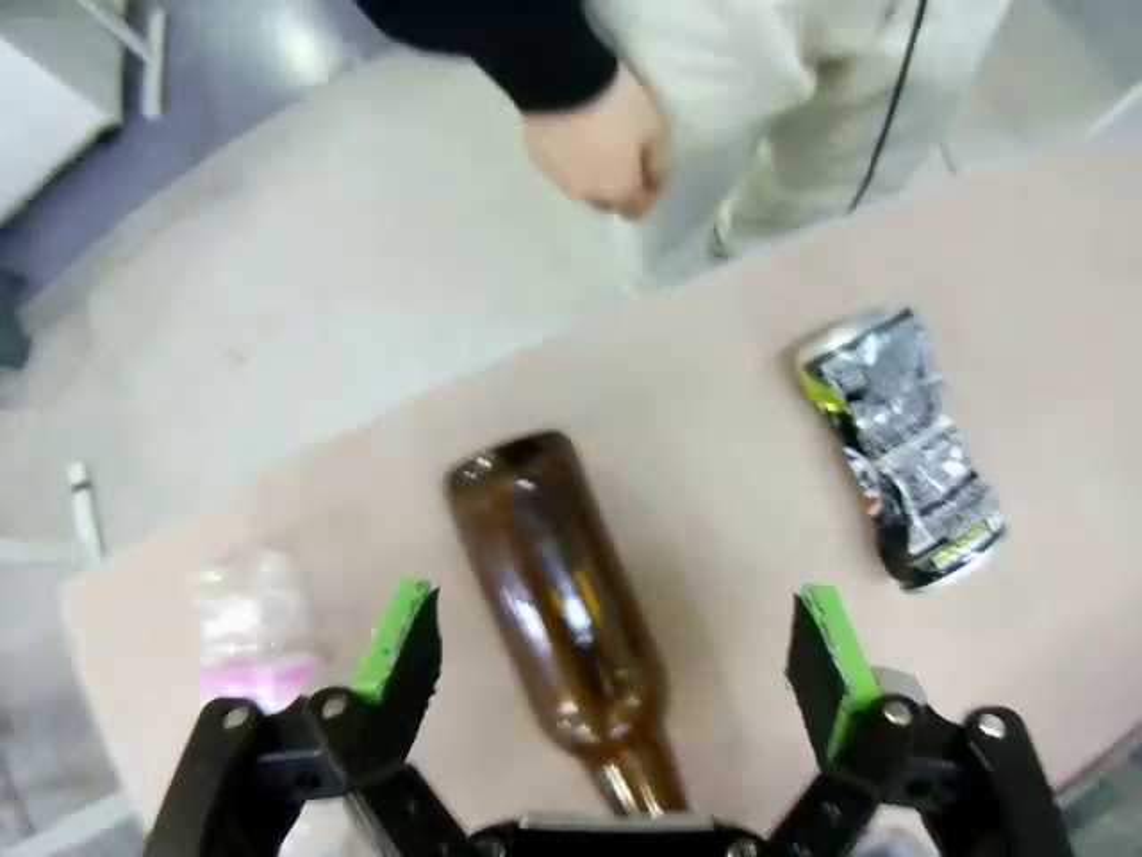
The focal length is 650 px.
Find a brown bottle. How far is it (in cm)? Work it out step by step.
Pixel: (541, 554)
Edge pixels: (515, 658), (635, 609)
Size in the image = sqrt((635 - 515)^2 + (658 - 609)^2) = 130 px
Real size: about 4.9 cm
Depth = focal length * real size / size in the image = 650 * 4.9 / 130 = 24.5 cm
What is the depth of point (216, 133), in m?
1.410
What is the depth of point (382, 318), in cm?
127.3
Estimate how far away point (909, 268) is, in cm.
27.2
